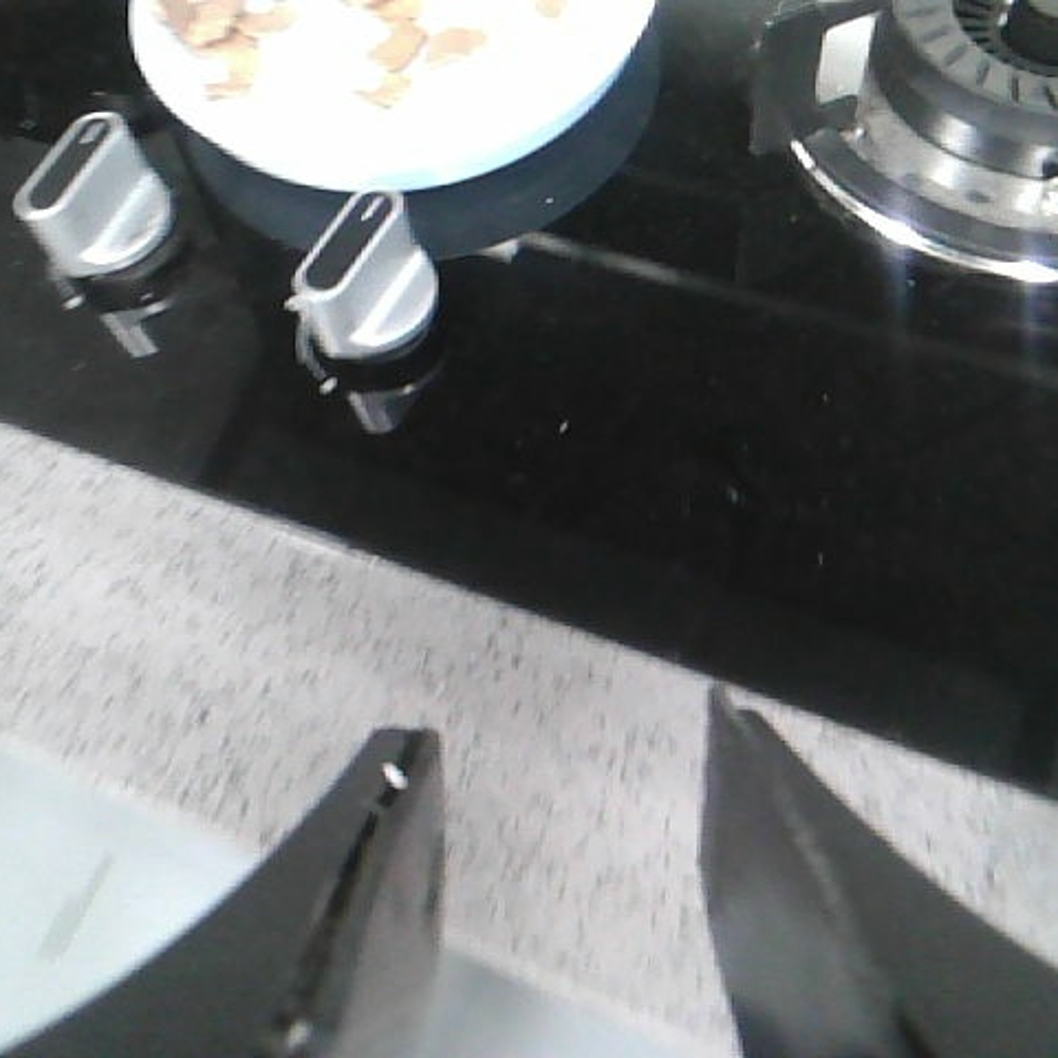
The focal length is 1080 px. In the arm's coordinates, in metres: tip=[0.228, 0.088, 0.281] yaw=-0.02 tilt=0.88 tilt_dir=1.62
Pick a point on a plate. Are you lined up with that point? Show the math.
Plate: pixel (488, 109)
Where the gripper would land if lowered straight down: (632, 977)
Error right in the image: about -0.035 m
Error up in the image: about 0.269 m
Image right, in the arm's axes = (cos(yaw), sin(yaw)) = (cos(-0.02), sin(-0.02)) = (1.000, -0.020)
Image up, in the arm's axes = (-sin(yaw), cos(yaw)) = (0.020, 1.000)
Move = error right * image right + error up * image up = -0.035 * (1.000, -0.020) + 0.269 * (0.020, 1.000) = (-0.030, 0.270) m
New position = tip + move = (0.228, 0.088) + (-0.030, 0.270) = (0.198, 0.358) m
Length of the move = sqrt((-0.030)^2 + 0.270^2) = 0.272 m
Lined up (within 0.02 m)? 0.272 >= 0.02, so no
